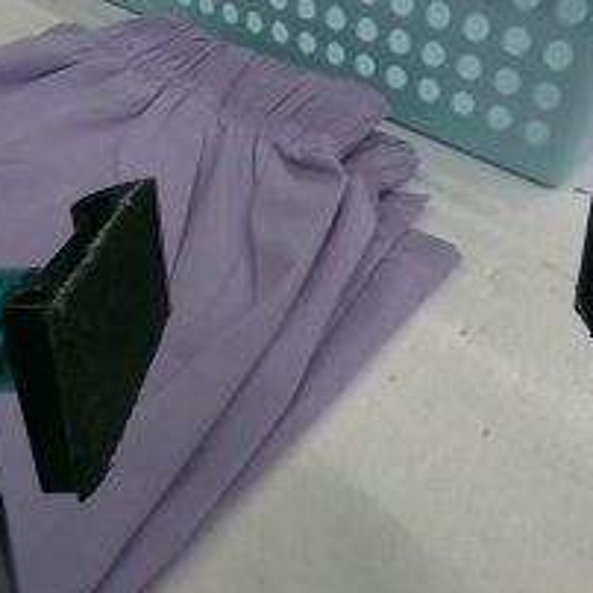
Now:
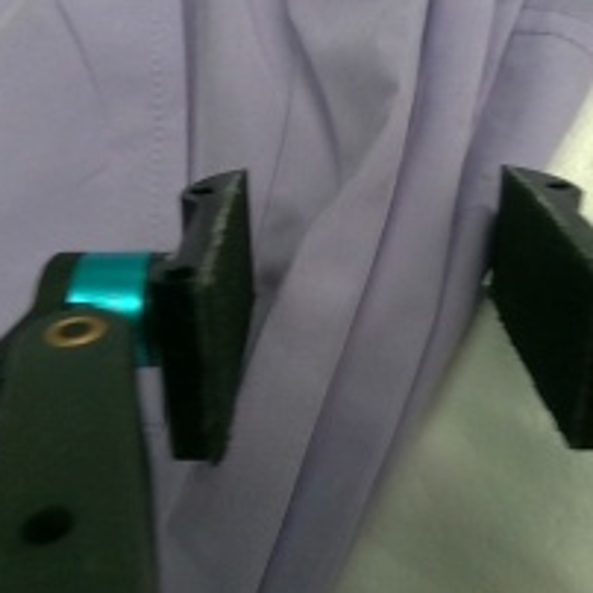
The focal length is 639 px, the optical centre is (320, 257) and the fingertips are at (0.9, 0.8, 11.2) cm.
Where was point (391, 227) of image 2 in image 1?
[274, 344]
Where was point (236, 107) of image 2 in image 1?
[202, 258]
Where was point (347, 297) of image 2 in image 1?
[233, 375]
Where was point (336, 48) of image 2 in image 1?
[270, 242]
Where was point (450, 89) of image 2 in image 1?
[330, 278]
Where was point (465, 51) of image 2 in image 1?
[344, 260]
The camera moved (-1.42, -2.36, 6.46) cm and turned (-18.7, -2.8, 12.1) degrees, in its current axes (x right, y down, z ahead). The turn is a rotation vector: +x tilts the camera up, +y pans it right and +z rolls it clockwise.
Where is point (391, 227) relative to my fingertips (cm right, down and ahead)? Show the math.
Match in image 1: (274, 344)
Lens distortion: small
With the camera's turn undone = (274, 344) rotated by (18.7, 2.8, -12.1) degrees = (302, 139)
Disparity in x = 302 - 391 = -89 px
Pixels from centre = 302 - 320 = -18 px
Depth = (focal length × move right - pixels from centre × move ahead) / disparity = (639 × (-1.42) - (-18) × 6.46) / (-89) = (-907.38 - (-116.28)) / (-89) = -791.1 / (-89) = 8.9 cm
Right of the camera = (x - centre x) × depth / focal length = (391 - 320) × 8.9 / 639 = 1.0 cm
Down from the camera = (y - centre y) × depth / focal length = (227 - 257) × 8.9 / 639 = -0.4 cm
From the fingertips = (right, down, depth) - fingertips = (1.0, -0.4, 8.9) - (0.9, 0.8, 11.2) = (0.1, -1.2, -2.3) cm
Between the fingers? no
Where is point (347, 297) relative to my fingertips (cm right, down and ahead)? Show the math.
Match in image 1: (233, 375)
Lens distortion: small
With the camera's turn undone = (233, 375) rotated by (18.7, 2.8, -12.1) degrees = (270, 178)
Disparity in y = 178 - 297 = -119 px
Pixels from centre = 178 - 257 = -79 px
Depth = (focal length × move down - pixels from centre × move ahead) / disparity = (639 × (-2.36) - (-79) × 6.46) / (-119) = (-1508.04 - (-510.34)) / (-119) = -997.7 / (-119) = 8.4 cm
Right of the camera = (x - centre x) × depth / focal length = (347 - 320) × 8.4 / 639 = 0.4 cm
Down from the camera = (y - centre y) × depth / focal length = (297 - 257) × 8.4 / 639 = 0.5 cm
From the fingertips = (right, down, depth) - fingertips = (0.4, 0.5, 8.4) - (0.9, 0.8, 11.2) = (-0.5, -0.3, -2.8) cm
Between the fingers? maybe
